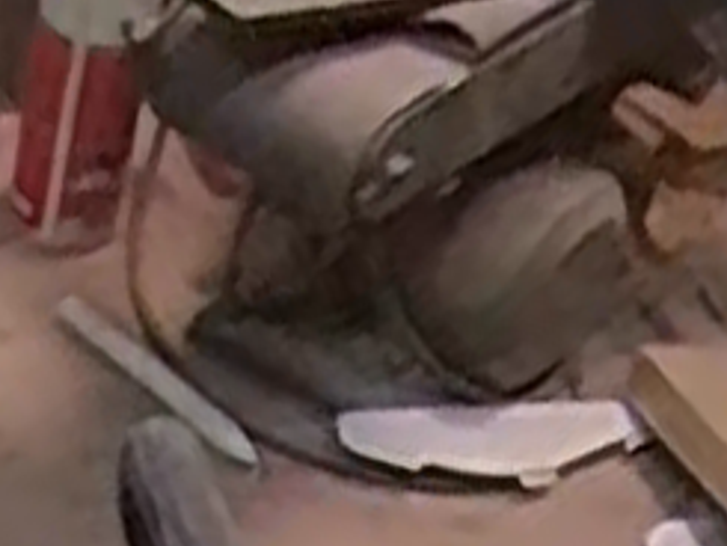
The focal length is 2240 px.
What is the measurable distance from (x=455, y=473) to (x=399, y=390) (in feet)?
0.20

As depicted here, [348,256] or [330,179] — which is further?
[348,256]

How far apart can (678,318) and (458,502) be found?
263 millimetres

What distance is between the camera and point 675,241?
1.35 meters

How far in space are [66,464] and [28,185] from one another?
0.22 metres

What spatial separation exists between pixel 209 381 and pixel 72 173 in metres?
0.15

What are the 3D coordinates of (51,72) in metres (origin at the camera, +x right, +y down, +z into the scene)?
(-0.168, -0.108, 1.204)

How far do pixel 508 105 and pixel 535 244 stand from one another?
153 mm

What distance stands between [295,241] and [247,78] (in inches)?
8.49

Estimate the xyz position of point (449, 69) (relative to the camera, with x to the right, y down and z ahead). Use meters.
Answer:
(0.036, -0.086, 0.963)

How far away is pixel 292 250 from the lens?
3.831 ft

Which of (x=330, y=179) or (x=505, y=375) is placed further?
(x=505, y=375)

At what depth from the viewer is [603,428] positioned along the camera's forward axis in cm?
120.3

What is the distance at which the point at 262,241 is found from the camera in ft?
3.85

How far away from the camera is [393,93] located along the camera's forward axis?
958 millimetres

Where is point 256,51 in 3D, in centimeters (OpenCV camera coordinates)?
(-4.6, -9.4, 95.9)

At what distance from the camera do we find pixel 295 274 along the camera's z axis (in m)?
1.17

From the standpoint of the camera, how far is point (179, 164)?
1.27 meters

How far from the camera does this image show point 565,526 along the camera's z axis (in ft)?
3.71

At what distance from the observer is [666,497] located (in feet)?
3.88
